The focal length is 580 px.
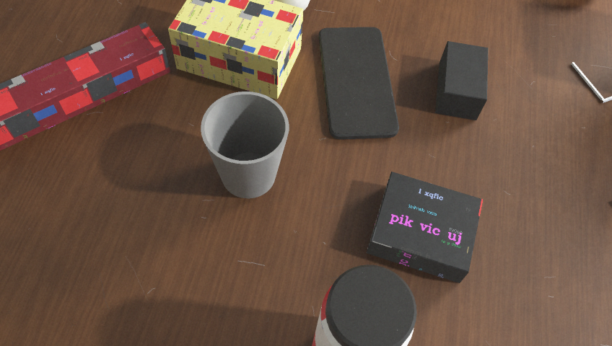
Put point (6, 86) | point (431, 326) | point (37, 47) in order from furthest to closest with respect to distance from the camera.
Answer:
point (37, 47) > point (6, 86) > point (431, 326)

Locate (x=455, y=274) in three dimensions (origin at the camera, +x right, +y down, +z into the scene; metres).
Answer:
(0.128, 0.087, 0.497)

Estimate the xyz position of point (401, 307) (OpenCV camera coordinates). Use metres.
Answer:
(0.058, 0.082, 0.355)

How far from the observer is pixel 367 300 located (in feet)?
1.170

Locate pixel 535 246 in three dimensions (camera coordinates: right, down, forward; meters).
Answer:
(0.210, 0.067, 0.533)

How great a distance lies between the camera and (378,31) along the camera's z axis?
2.117ft

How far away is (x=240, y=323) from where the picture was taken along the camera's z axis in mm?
484

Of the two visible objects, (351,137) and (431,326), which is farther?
(351,137)

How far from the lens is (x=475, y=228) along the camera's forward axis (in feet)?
1.662

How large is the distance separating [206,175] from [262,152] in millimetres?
58

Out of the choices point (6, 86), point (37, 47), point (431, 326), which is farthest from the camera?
point (37, 47)

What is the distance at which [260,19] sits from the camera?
0.575 m

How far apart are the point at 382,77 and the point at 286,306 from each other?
0.264 metres

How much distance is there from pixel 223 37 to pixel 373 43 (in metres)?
0.172

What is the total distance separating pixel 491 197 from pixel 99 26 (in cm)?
45.3

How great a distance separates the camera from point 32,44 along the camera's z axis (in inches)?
24.49

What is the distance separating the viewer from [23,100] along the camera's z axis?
53.9cm

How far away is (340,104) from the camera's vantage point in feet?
1.943

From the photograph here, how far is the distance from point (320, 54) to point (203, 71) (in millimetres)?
128

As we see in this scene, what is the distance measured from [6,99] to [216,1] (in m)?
0.220

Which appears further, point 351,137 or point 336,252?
point 351,137

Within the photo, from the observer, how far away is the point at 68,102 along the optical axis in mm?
559

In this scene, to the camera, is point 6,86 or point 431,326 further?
point 6,86
